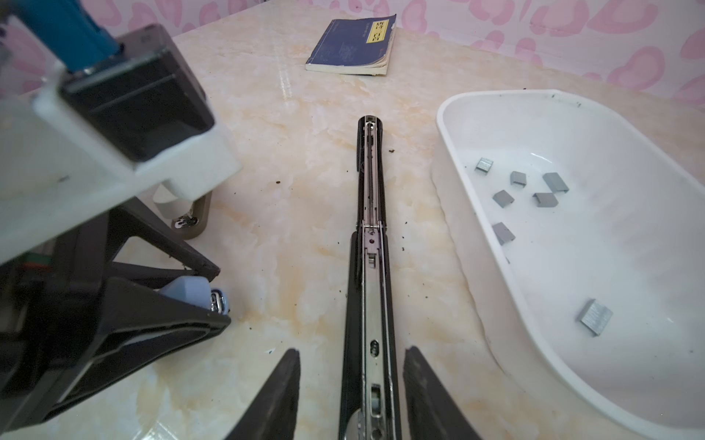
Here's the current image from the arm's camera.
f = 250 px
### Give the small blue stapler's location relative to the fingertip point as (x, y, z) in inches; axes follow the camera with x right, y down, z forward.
(-3.9, -0.4, 2.2)

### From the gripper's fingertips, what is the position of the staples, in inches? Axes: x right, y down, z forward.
(7.6, -2.8, 5.8)

